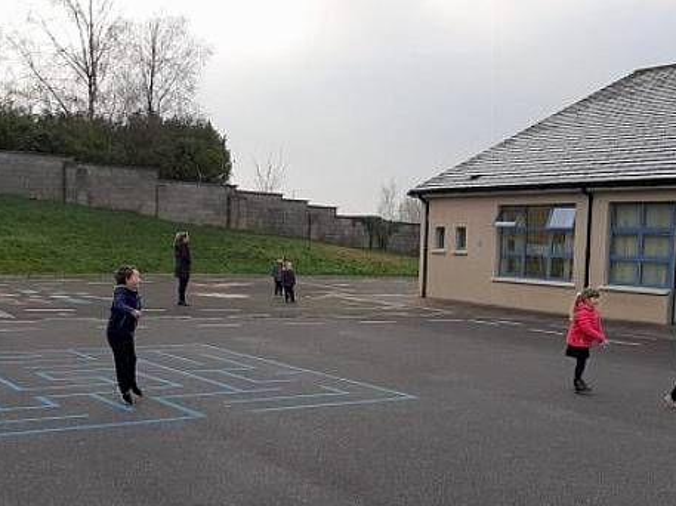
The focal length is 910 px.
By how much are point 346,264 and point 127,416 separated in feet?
119

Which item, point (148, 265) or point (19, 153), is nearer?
point (148, 265)

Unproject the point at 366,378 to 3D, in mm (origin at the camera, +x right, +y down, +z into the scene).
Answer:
(407, 1820, 13129)

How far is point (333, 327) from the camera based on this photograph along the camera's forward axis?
20323 millimetres

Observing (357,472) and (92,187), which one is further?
(92,187)

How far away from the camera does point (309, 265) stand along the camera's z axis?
144ft

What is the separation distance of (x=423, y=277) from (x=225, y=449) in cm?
2180

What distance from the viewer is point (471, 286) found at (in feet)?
91.7

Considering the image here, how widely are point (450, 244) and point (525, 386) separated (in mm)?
16382

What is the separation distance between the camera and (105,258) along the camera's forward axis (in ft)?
120

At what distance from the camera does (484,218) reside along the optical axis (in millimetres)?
27520

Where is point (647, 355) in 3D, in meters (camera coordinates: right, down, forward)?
(5.77, 1.93, 16.99)

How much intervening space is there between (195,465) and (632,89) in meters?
24.9

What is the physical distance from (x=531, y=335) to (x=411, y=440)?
11.5 meters

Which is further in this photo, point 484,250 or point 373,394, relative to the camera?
point 484,250

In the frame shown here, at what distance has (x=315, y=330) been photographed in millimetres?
19548

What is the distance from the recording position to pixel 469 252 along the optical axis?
28079mm

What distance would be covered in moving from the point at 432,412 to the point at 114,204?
38170 millimetres

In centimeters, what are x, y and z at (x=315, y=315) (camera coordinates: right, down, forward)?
(-57, 161, 2314)

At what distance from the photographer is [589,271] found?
24.2 m

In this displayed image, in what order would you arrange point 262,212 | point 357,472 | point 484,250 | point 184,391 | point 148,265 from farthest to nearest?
point 262,212 → point 148,265 → point 484,250 → point 184,391 → point 357,472

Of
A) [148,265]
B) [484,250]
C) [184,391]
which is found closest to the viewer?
[184,391]

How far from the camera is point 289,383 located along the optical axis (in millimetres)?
12366
